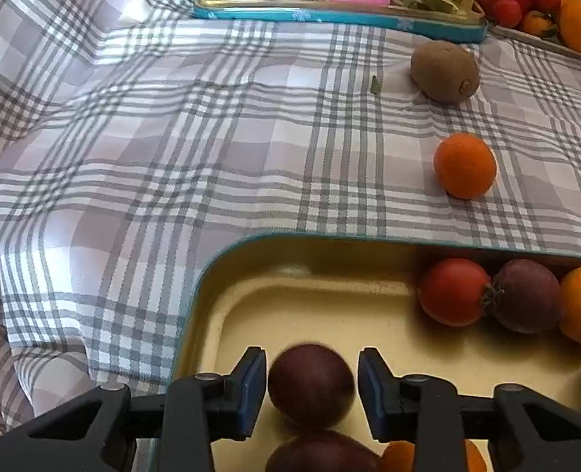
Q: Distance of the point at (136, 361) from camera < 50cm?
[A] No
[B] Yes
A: B
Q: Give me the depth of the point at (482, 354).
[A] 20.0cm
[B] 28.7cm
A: A
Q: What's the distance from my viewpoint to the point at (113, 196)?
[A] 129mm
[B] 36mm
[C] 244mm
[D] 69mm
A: C
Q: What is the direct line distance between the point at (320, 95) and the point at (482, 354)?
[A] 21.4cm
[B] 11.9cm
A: A
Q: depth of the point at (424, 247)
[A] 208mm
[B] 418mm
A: A
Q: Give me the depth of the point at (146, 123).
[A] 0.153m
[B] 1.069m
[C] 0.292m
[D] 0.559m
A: C
